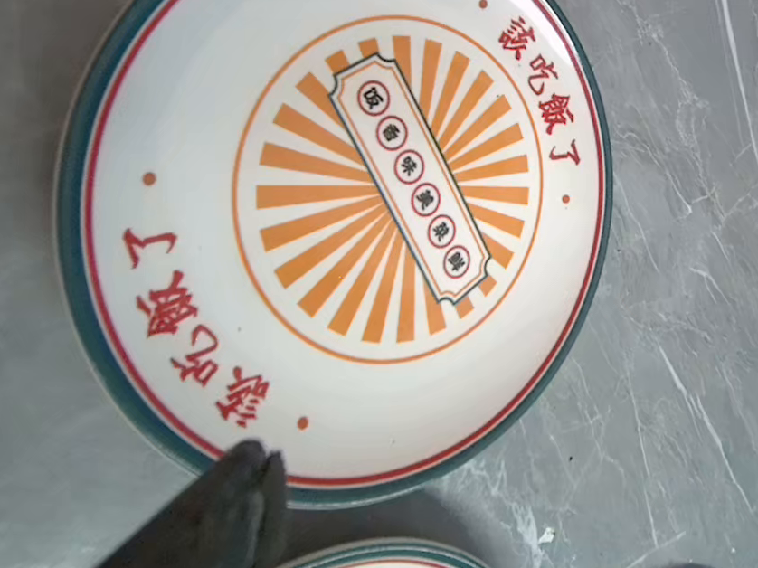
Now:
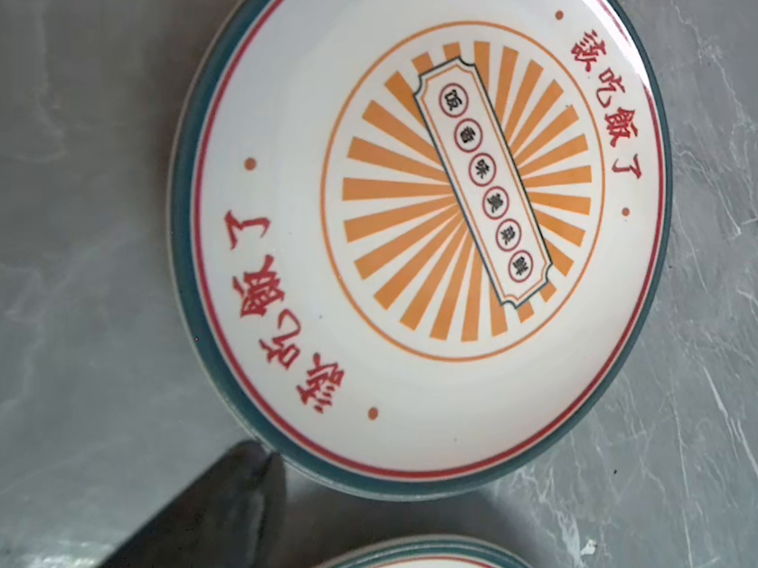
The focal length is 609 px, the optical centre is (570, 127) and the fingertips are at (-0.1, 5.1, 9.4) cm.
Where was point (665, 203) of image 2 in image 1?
[605, 187]
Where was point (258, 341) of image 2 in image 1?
[169, 360]
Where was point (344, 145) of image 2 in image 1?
[255, 152]
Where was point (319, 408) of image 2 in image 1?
[242, 422]
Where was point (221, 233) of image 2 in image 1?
[120, 253]
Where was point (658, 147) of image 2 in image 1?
[595, 132]
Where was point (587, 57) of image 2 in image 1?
[516, 45]
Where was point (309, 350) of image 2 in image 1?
[228, 364]
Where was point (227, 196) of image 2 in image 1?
[124, 214]
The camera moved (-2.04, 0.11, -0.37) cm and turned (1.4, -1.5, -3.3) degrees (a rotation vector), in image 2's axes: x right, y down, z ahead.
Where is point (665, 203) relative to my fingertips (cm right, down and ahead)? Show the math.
Match in image 1: (605, 187)
Lens distortion: small
Without the rotation = (605, 187) rotated by (-1.4, 1.5, 3.3) degrees = (617, 205)
Disparity in x = 617 − 665 = -48 px
Pixels from centre = 617 − 570 = 47 px
Depth = (focal length × move right − pixels from centre × move ahead) / disparity = (609 × (-2.04) − 47 × (-0.37)) / (-48) = (-1242.36 − (-17.39)) / (-48) = -1224.97 / (-48) = 25.5 cm
Right of the camera ≈ 4.0 cm
Down from the camera ≈ 3.0 cm
Offset = (right, down, depth) − fingertips = (4.0, 3.0, 25.5) − (-0.1, 5.1, 9.4) = (4.1, -2.1, 16.1) cm
If I closed now, would that point be between the fingertips? no
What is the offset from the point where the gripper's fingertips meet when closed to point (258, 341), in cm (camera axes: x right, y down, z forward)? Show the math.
Match in image 1: (169, 360)
Lens distortion: small
Without the rotation = (169, 360) rotated by (-1.4, 1.5, 3.3) degrees = (175, 350)
Disparity in x = 175 − 258 = -83 px
Pixels from centre = 175 − 570 = -395 px
Depth = (focal length × move right − pixels from centre × move ahead) / disparity = (609 × (-2.04) − (-395) × (-0.37)) / (-83) = (-1242.36 − 146.15) / (-83) = -1388.51 / (-83) = 16.7 cm
Right of the camera ≈ -8.6 cm
Down from the camera ≈ 5.5 cm
Offset = (right, down, depth) − fingertips = (-8.6, 5.5, 16.7) − (-0.1, 5.1, 9.4) = (-8.5, 0.4, 7.3) cm
If I closed now, would that point be between the fingertips? no
